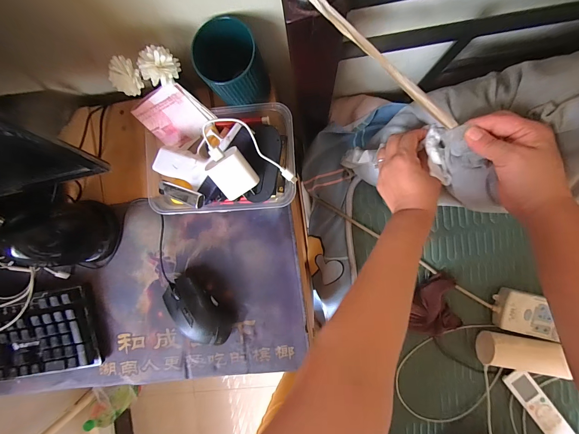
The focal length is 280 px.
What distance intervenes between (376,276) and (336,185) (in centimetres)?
30.0

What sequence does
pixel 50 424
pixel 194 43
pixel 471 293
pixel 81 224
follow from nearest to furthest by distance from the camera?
pixel 194 43 → pixel 81 224 → pixel 471 293 → pixel 50 424

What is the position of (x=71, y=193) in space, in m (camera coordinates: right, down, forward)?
(-0.350, -0.037, 0.448)

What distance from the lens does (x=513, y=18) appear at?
16.22 inches

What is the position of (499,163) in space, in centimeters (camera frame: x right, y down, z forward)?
(22.0, -5.6, 29.3)

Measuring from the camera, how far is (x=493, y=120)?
0.995 ft

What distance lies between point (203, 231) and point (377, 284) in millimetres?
268

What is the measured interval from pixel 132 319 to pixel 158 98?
0.338 meters

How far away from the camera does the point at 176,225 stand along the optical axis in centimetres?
43.8

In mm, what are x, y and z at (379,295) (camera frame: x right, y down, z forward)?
(96, 84, 298)

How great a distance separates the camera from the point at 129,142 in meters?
0.442

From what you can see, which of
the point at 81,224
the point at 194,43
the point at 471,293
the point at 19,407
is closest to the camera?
the point at 194,43

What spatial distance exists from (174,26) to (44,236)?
31.4cm

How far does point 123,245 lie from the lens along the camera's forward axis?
0.443 metres

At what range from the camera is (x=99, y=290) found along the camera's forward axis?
0.450m

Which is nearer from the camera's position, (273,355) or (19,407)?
(273,355)

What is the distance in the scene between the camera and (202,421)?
1.107 m

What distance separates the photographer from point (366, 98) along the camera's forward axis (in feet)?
1.880

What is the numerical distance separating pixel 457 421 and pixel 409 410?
0.101 meters

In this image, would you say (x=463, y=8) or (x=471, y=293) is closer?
(x=463, y=8)

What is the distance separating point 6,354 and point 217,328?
35.3 centimetres

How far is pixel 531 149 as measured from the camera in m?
0.275

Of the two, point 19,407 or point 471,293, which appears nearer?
point 471,293
